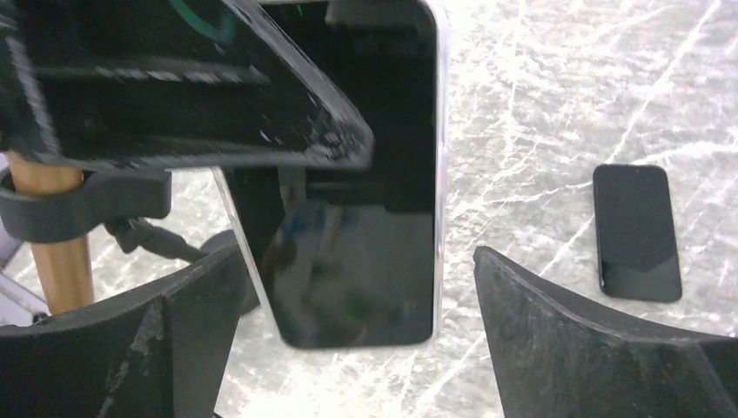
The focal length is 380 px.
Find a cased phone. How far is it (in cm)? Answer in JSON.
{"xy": [339, 228], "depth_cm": 13.2}
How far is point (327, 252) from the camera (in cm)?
13.8
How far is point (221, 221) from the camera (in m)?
0.499
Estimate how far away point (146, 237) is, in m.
0.313
